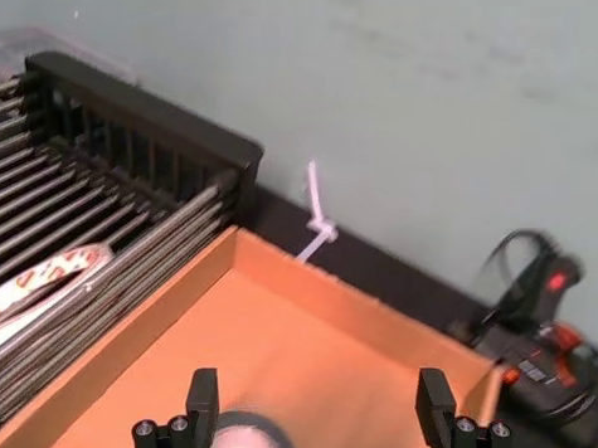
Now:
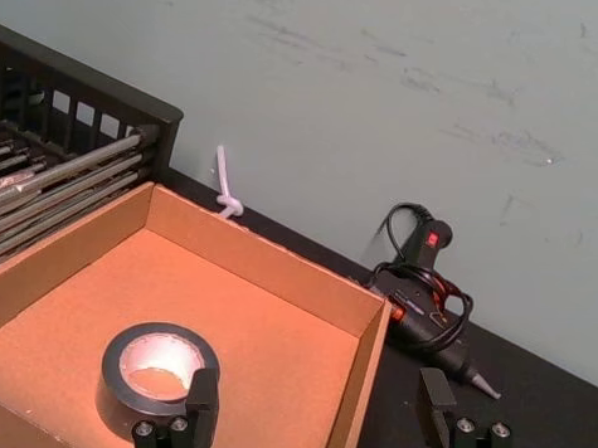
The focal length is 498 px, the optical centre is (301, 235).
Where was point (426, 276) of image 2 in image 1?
[547, 330]
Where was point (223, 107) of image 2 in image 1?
[311, 123]
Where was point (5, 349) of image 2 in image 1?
[93, 434]
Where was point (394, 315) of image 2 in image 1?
[507, 377]
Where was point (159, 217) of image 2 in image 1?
[245, 259]
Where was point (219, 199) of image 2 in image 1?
[310, 224]
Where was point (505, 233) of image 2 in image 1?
out of view
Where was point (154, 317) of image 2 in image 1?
[238, 386]
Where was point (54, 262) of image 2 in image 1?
[136, 337]
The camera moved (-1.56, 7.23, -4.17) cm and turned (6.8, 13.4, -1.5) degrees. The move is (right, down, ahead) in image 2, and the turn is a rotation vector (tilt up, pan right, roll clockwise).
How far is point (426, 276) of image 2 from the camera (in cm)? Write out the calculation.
Same point in image 1: (547, 330)
Lens distortion: small
With the camera's turn undone = (547, 330) rotated by (-6.8, -13.4, 1.5) degrees = (417, 387)
Parallax in y = 387 - 276 = 111 px
Pixels from centre = 387 - 235 = 152 px
Depth = (focal length * move down - pixels from centre * move ahead) / parallax = (498 * 7.23 - 152 * (-4.17)) / 111 = (3600.54 - (-633.84)) / 111 = 4234.38 / 111 = 38.1 cm
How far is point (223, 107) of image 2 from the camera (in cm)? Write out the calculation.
Same point in image 1: (311, 123)
Lens distortion: small
With the camera's turn undone = (311, 123) rotated by (-6.8, -13.4, 1.5) degrees = (196, 181)
Parallax in y = 181 - 107 = 74 px
Pixels from centre = 181 - 235 = -54 px
Depth = (focal length * move down - pixels from centre * move ahead) / parallax = (498 * 7.23 - (-54) * (-4.17)) / 74 = (3600.54 - 225.18) / 74 = 3375.36 / 74 = 45.6 cm
